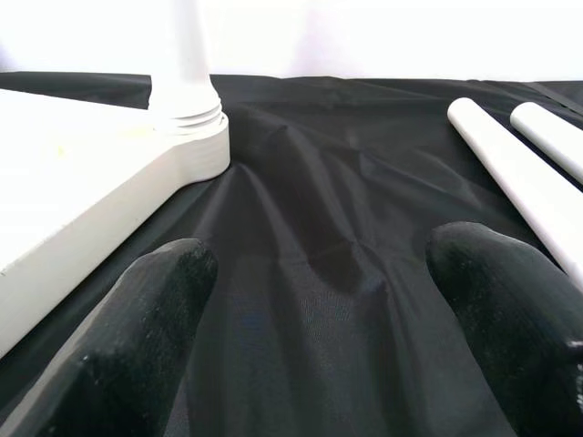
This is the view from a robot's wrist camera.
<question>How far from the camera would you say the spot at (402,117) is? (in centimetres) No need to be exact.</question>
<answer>Close to 46 cm.</answer>
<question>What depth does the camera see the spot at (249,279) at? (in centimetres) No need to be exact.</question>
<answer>It's about 23 cm away.</answer>
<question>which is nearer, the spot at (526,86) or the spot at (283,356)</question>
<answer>The spot at (283,356).</answer>
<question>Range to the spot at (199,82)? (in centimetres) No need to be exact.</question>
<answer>It's about 29 cm away.</answer>
